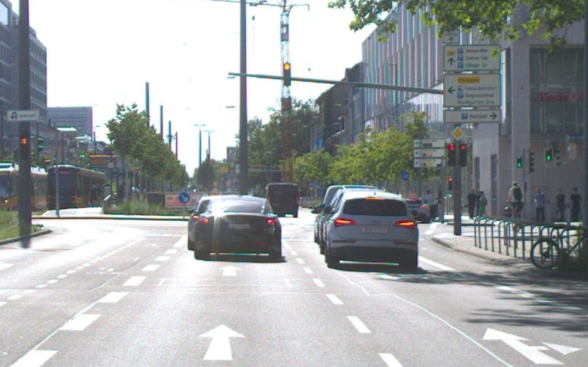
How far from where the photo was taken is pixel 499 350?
1965cm

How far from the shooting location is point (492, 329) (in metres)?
22.4

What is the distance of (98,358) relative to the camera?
18.1 metres

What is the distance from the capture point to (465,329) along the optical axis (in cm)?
2244

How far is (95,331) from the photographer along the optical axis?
21372 mm

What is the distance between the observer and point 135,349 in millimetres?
19099

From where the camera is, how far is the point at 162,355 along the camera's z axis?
18.4 meters

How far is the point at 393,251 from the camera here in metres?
43.7

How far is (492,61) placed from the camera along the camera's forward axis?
7513 cm
